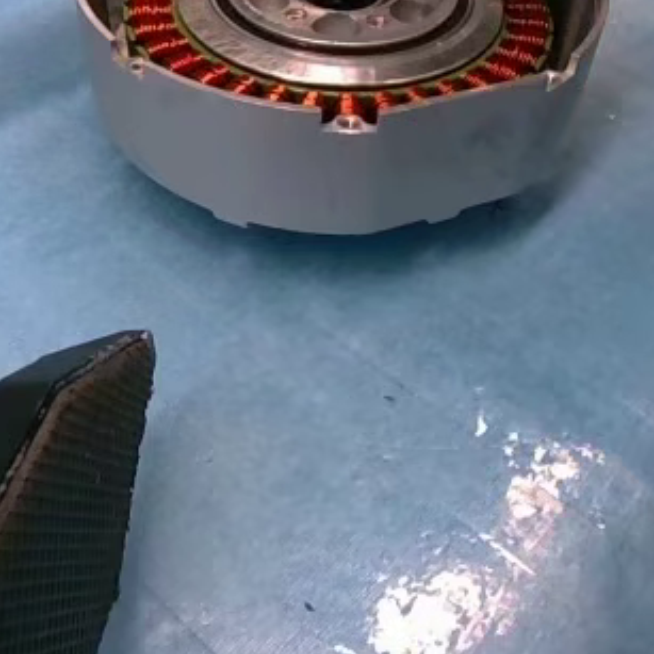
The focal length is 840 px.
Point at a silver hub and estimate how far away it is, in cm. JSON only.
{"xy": [333, 5], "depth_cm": 15.7}
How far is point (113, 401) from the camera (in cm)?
9.3
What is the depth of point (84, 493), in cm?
8.3
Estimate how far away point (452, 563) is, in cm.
11.1
